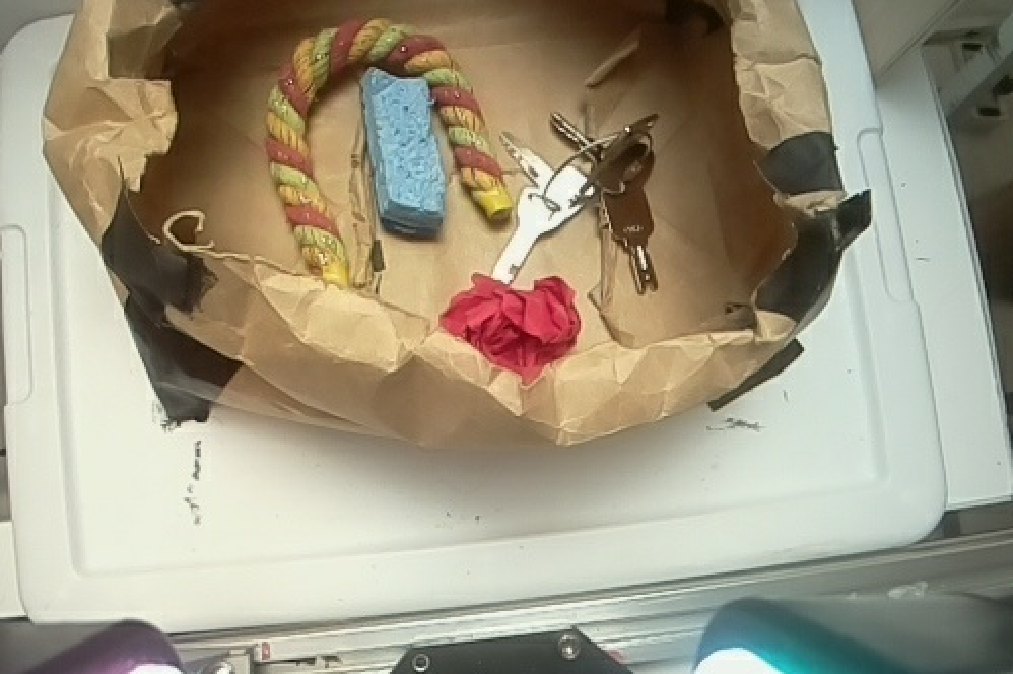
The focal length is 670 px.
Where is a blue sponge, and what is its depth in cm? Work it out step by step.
Pixel: (407, 173)
Edges: (393, 78), (417, 237)
Span in the image = sqrt((417 - 393)^2 + (237 - 78)^2) = 161 px
True span ≈ 6.9 cm
Depth = focal length * true span / span in the image = 670 * 6.9 / 161 = 28.7 cm
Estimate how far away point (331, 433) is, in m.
0.293
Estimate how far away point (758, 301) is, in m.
0.183
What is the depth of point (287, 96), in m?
0.283
